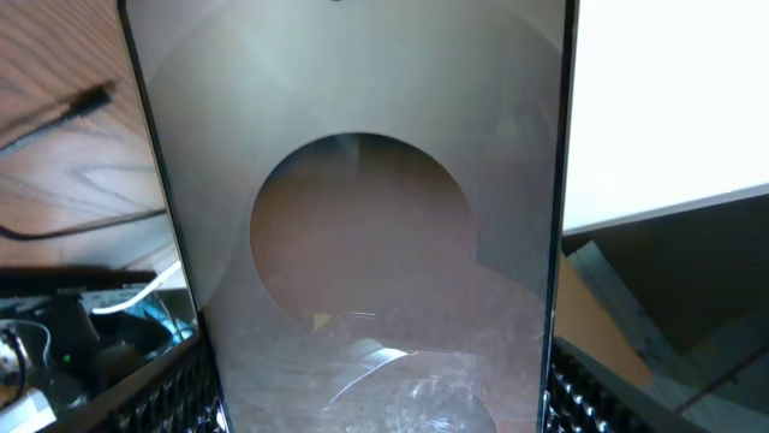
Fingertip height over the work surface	220 millimeters
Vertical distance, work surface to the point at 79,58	0 millimeters
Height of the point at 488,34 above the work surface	178 millimeters
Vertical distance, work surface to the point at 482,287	217 millimeters
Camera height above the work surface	204 millimeters
